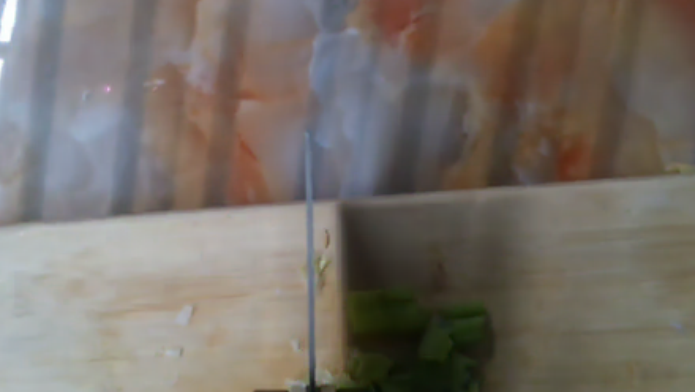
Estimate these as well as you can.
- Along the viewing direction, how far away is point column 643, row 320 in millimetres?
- 284 millimetres
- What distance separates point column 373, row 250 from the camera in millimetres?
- 288 millimetres
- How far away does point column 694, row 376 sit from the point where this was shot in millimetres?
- 284 millimetres
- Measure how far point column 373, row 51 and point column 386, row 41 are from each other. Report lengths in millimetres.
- 6 millimetres
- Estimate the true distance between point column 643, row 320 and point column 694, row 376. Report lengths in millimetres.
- 30 millimetres
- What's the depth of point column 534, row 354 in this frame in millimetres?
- 287 millimetres
